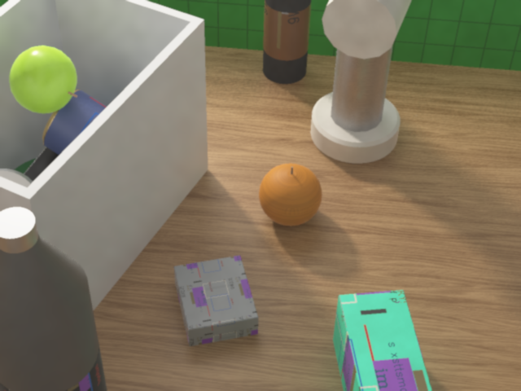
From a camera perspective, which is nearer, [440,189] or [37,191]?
[37,191]

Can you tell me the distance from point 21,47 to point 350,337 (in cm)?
48.5

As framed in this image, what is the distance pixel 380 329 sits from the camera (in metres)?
0.897

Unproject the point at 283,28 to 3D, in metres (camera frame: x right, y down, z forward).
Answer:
(0.030, -0.214, 1.206)

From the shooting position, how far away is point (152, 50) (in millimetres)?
1050

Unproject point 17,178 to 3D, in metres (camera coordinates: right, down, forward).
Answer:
(-0.253, -0.017, 0.981)

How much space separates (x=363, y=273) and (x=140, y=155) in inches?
10.99

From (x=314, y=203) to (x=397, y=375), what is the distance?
0.259m

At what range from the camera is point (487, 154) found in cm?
118.3

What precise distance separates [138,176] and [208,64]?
0.354 m

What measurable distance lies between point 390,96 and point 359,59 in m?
0.192

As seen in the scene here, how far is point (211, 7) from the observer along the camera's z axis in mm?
1507

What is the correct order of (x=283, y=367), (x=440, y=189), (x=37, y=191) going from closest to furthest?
(x=37, y=191) → (x=283, y=367) → (x=440, y=189)

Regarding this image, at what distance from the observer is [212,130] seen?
1.203m

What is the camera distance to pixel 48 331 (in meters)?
0.696

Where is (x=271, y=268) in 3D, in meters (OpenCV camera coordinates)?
(0.012, 0.081, 1.046)

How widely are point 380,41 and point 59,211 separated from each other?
402mm

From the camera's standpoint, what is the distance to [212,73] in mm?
1284

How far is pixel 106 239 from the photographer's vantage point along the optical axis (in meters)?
0.969

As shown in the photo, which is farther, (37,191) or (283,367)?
(283,367)

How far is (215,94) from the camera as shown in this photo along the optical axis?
1.254 meters

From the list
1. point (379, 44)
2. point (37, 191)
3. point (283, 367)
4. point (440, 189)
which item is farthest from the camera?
point (440, 189)
